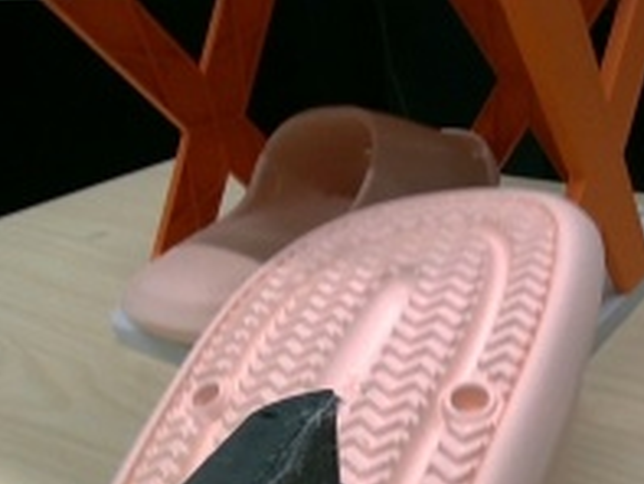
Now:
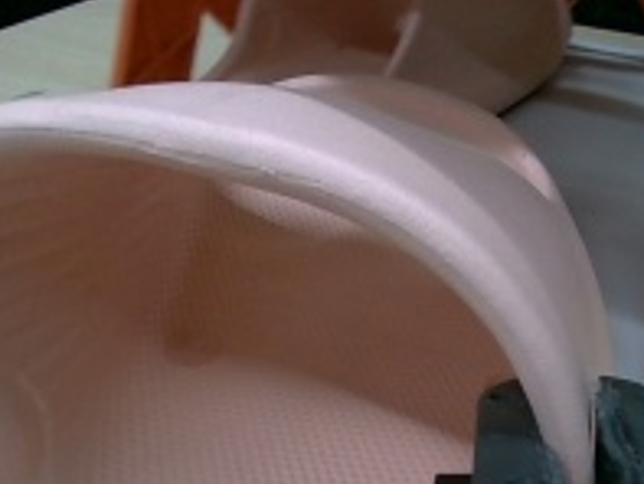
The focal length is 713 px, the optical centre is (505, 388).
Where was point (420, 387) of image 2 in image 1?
hidden
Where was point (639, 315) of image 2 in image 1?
hidden
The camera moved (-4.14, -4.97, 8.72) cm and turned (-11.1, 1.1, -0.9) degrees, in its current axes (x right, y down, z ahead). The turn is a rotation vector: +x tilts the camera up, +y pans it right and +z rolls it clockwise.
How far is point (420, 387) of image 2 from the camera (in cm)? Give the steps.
Same point in image 1: hidden, so can't triangulate
Estimated depth ≈ 15.2 cm
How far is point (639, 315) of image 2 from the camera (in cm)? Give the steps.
Same point in image 1: hidden, so can't triangulate
Estimated depth ≈ 21.3 cm
